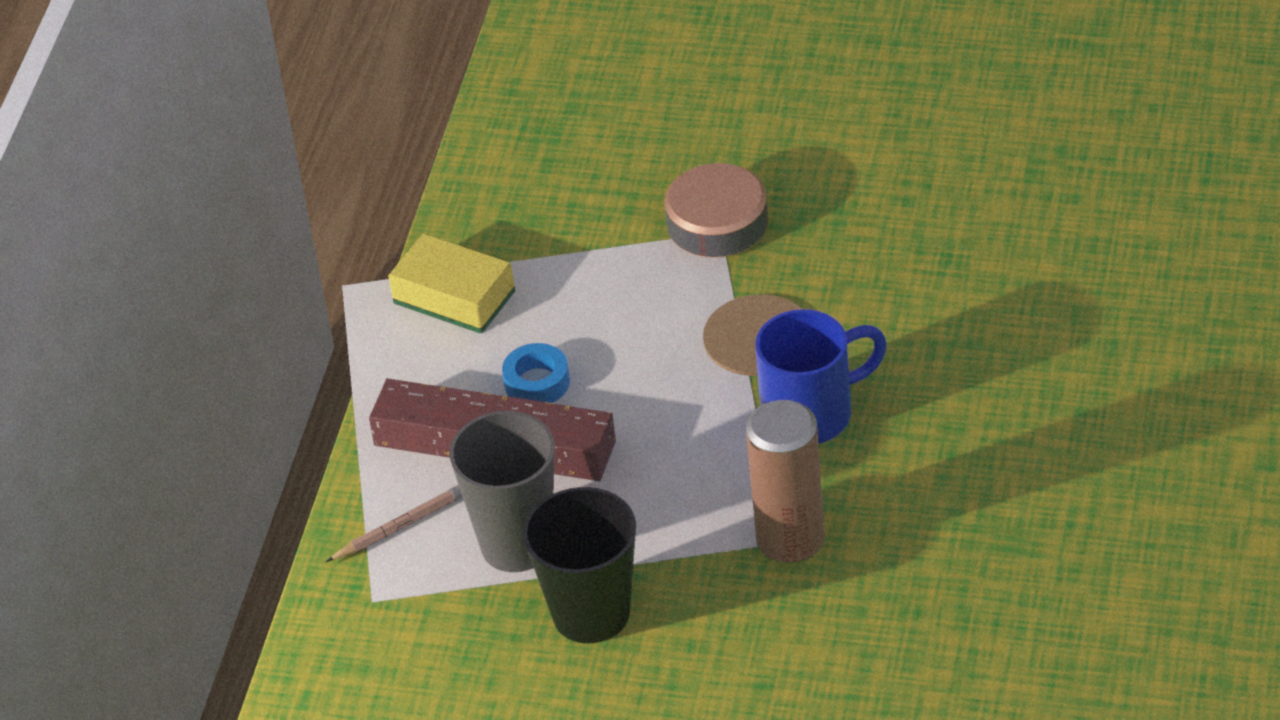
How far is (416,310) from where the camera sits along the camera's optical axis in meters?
3.207

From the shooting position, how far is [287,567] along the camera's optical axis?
400.8cm

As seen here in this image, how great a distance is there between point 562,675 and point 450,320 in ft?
1.276

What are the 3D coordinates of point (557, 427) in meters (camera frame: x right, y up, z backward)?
(-0.065, -0.053, -3.059)

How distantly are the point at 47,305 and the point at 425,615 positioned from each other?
55.4 cm

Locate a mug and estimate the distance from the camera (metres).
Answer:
[813,365], 3.104 metres

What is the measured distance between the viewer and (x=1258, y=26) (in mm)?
3370

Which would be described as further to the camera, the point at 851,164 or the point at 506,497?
the point at 851,164

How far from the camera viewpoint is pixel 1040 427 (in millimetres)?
3065

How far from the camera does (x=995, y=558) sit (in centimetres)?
297.5

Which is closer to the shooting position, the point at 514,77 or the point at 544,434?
the point at 544,434

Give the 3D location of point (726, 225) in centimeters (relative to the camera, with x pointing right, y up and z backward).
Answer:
(7.1, 11.1, -320.0)

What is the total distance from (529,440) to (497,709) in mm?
212

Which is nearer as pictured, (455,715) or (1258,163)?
(455,715)

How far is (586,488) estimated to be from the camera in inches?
115.25

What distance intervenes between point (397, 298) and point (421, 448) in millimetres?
170

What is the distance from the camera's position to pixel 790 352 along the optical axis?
309.2cm

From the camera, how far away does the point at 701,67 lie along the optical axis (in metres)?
3.391
